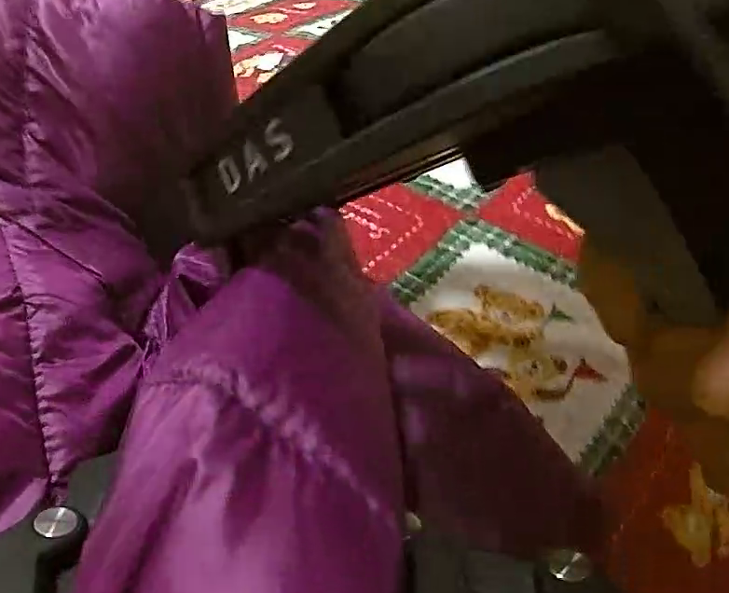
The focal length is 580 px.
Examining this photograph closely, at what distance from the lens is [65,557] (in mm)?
69

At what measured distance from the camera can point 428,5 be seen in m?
0.065

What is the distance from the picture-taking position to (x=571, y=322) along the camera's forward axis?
7.39 inches

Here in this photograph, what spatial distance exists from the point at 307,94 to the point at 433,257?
5.67 inches

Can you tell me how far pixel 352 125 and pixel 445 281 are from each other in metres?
0.135

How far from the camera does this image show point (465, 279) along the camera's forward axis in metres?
0.206

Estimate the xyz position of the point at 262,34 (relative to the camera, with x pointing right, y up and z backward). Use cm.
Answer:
(-7.3, 20.7, -42.0)

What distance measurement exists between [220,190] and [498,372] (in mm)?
114

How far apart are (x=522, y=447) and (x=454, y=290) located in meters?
0.076

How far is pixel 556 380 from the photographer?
172mm

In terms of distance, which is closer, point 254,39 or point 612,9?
point 612,9

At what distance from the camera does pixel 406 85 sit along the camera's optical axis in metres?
0.070

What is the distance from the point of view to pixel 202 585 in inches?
2.45

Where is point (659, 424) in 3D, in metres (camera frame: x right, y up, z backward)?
(0.092, -0.039, -0.157)

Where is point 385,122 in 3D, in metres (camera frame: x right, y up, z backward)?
(0.003, 0.022, -0.071)

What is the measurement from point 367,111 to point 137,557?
0.065 m

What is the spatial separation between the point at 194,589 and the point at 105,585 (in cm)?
1.2

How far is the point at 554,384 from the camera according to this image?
171mm

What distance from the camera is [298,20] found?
44.1 cm
